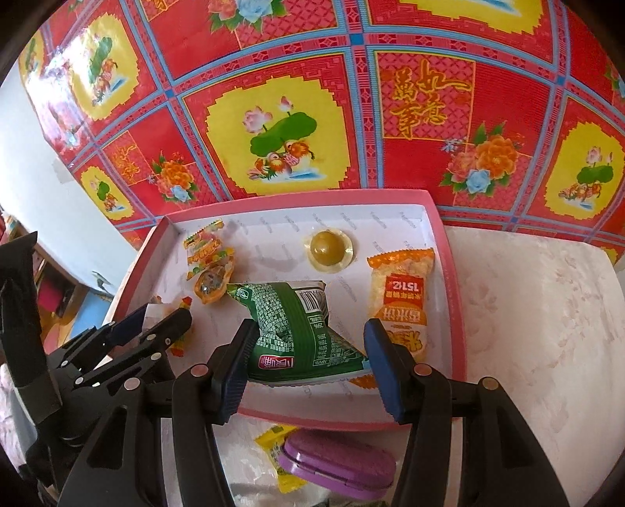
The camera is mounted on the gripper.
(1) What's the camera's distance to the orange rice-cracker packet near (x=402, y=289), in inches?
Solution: Around 5.6 inches.
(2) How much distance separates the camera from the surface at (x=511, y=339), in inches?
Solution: Around 4.9 inches.
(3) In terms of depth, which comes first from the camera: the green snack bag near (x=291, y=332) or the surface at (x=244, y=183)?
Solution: The green snack bag near (x=291, y=332).
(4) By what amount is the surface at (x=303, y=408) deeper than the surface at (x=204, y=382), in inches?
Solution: Around 2.6 inches.
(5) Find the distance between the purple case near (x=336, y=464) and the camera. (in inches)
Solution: Around 3.0 inches.
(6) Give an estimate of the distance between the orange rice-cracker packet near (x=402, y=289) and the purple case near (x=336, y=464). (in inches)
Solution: Around 4.3 inches.
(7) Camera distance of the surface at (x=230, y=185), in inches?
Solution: Around 8.5 inches.
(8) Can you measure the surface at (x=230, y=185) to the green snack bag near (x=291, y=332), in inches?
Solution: Around 6.8 inches.
